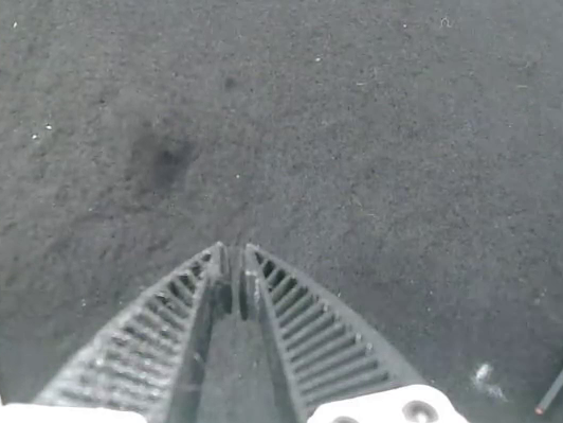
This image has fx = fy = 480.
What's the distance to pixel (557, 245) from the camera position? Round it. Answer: Roughly 18 cm.
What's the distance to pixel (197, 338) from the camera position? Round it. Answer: Roughly 10 cm.
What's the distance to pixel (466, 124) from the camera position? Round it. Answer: Roughly 20 cm.
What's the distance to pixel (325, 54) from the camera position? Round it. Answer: Roughly 22 cm.
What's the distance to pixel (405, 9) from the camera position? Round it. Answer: Roughly 23 cm.
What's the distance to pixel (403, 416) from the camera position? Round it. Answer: Roughly 8 cm.
